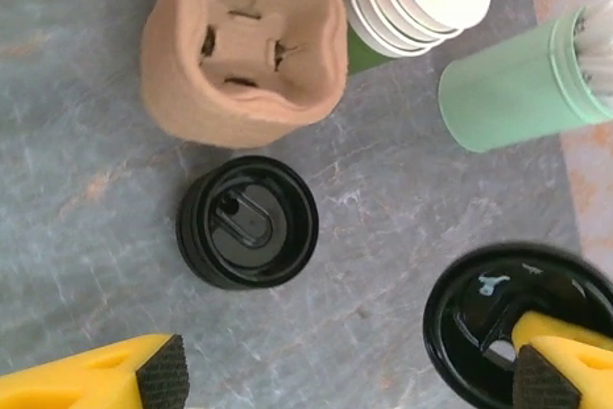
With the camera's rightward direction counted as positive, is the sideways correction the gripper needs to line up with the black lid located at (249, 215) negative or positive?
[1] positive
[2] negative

2

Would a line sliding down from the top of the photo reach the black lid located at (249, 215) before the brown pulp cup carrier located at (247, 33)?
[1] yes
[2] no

2

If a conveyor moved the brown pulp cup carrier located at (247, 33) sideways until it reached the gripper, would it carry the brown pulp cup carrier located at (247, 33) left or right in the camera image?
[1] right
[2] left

1

